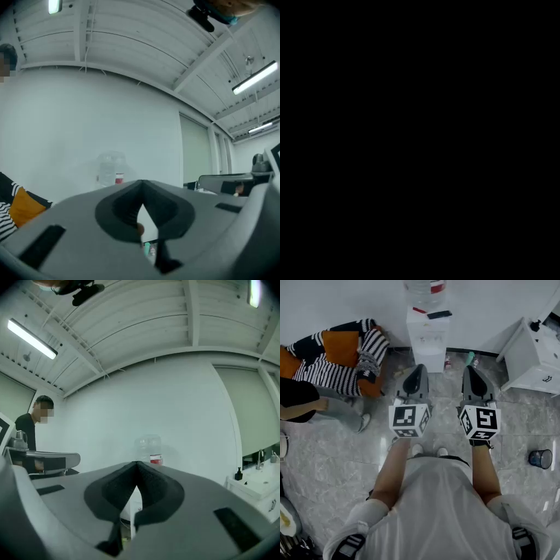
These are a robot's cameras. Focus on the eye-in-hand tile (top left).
Measured point to point, the spot at pixel [180, 189] and the bottle at [113, 169] are sixty-six centimetres apart.
The 3D distance between the spot at pixel [102, 146] and the spot at pixel [217, 163] comes to three hundred one centimetres.
The nearer to the camera, of the bottle at [113, 169] and the spot at pixel [102, 146], is the bottle at [113, 169].
The spot at pixel [199, 126] is at a depth of two hundred nineteen centimetres.
Of the two, the spot at pixel [180, 189] and the spot at pixel [217, 163], the one nearest the camera is the spot at pixel [180, 189].
The nearer to the camera, of the spot at pixel [136, 99] and the spot at pixel [109, 104], is the spot at pixel [109, 104].
